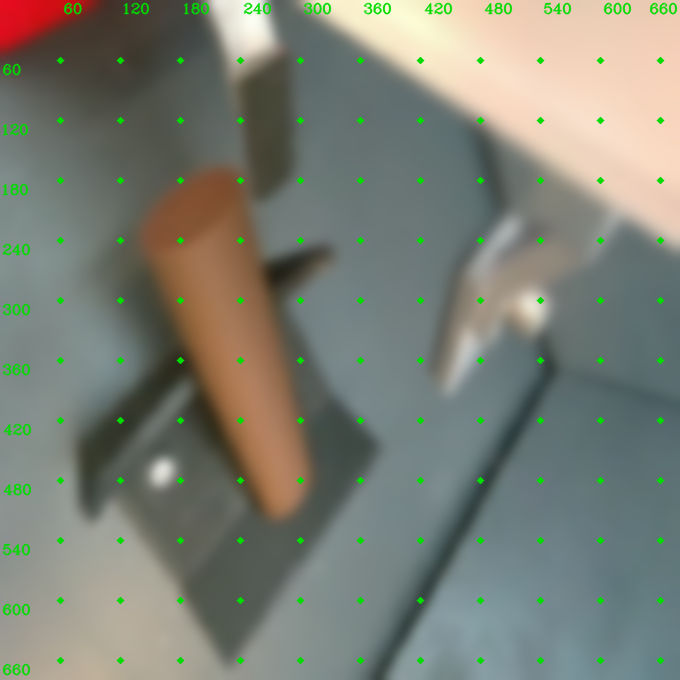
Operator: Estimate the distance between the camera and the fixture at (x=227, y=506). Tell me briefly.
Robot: Roughly 23.0 centimeters.
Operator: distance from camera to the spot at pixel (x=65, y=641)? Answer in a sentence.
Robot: It's about 19.5 centimeters away.
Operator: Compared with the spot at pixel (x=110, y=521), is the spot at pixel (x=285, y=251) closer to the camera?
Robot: No
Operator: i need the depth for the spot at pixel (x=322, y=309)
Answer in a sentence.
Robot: It's about 26.7 centimeters away.
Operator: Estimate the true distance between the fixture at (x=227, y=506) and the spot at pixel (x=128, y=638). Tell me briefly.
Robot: approx 6.8 centimeters
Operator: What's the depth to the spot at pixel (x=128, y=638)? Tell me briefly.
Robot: Close to 21.0 centimeters.
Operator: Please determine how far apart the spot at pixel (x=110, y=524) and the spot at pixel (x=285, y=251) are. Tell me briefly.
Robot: Estimated: 14.5 centimeters.
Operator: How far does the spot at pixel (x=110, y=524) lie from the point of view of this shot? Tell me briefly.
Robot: Looks like 20.4 centimeters.
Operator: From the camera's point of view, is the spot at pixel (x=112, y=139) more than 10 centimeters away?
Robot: Yes
